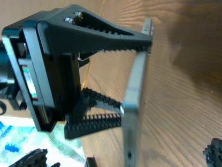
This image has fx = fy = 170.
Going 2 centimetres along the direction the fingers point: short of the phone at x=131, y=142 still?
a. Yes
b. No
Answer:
b.
